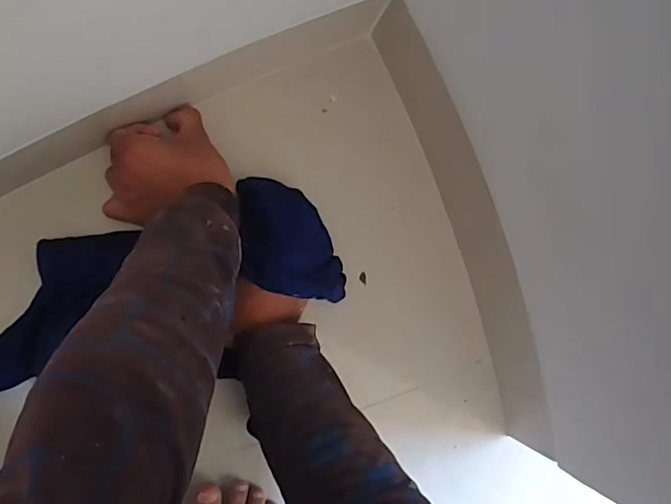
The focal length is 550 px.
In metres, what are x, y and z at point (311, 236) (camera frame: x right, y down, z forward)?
(-0.022, -0.013, 0.493)

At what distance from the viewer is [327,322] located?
20.80 inches

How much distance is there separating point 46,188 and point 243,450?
0.331 meters

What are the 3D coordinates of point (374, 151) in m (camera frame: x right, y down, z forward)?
(0.042, -0.098, 0.544)

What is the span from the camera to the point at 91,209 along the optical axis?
46.1 centimetres

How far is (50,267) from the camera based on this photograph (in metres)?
0.454

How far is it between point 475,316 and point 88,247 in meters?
0.395

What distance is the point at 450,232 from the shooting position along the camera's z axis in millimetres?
562

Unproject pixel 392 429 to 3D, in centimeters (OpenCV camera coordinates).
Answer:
(6.6, 17.7, 54.4)

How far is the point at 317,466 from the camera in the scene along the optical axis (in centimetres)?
39.2

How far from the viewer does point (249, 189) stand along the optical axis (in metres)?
0.476

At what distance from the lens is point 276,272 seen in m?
0.456

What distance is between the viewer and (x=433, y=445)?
21.73 inches

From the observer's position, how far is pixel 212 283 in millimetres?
333

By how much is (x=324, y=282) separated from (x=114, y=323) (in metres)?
0.256
